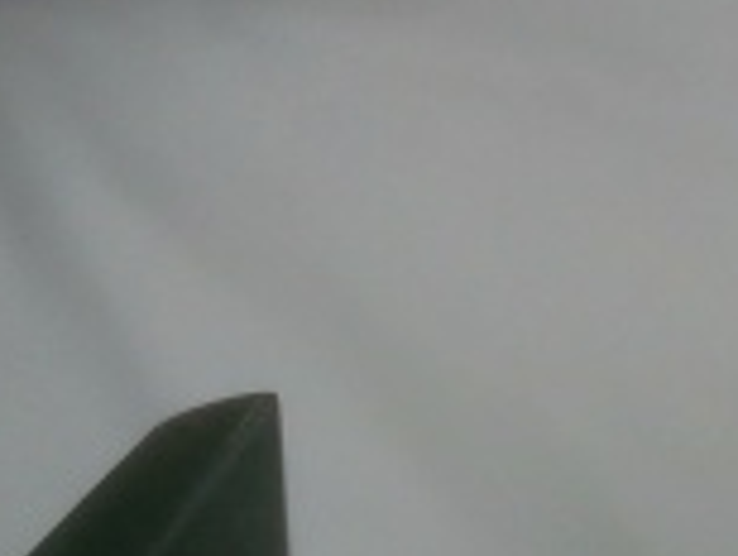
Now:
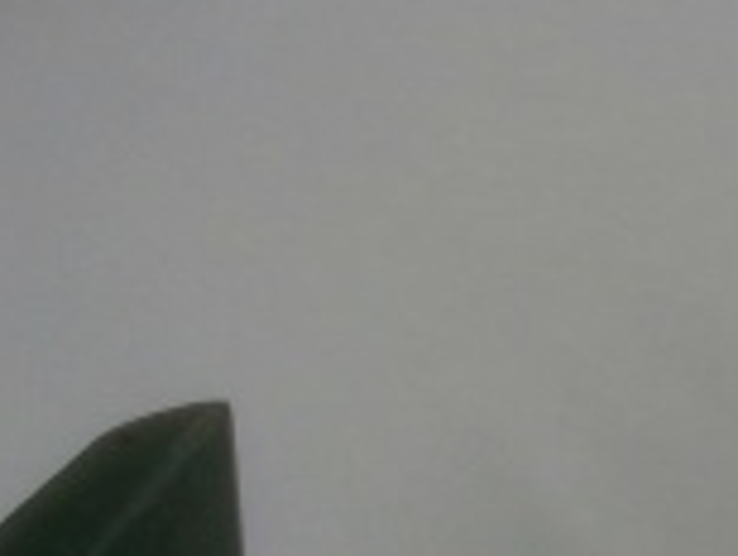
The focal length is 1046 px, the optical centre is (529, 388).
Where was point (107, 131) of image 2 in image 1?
[150, 219]
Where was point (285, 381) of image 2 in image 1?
[302, 464]
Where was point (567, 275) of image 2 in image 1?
[551, 376]
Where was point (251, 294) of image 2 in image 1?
[274, 382]
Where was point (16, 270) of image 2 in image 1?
[69, 350]
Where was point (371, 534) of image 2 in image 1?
out of view
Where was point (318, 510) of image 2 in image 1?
out of view
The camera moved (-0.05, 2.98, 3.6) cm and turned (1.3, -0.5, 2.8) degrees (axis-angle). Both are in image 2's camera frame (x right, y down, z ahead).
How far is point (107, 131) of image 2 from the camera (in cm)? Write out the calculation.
In image 1: (150, 219)
Lens distortion: small
Corrected for the turn = (150, 219) rotated by (-1.3, 0.5, -2.8) degrees = (154, 262)
Parallax in y = 262 - 131 = 131 px
Pixels from centre = 262 - 388 = -126 px
Depth = (focal length * move down - pixels from centre * move ahead) / parallax = (1046 * 2.98 - (-126) * 3.6) / 131 = (3117.08 - (-453.6)) / 131 = 3570.68 / 131 = 27.3 cm
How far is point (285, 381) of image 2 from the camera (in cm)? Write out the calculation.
In image 1: (302, 464)
Lens distortion: small
Corrected for the turn = (302, 464) rotated by (-1.3, 0.5, -2.8) degrees = (316, 499)
Parallax in y = 499 - 381 = 118 px
Pixels from centre = 499 - 388 = 111 px
Depth = (focal length * move down - pixels from centre * move ahead) / parallax = (1046 * 2.98 - 111 * 3.6) / 118 = (3117.08 - 399.6) / 118 = 2717.48 / 118 = 23.0 cm
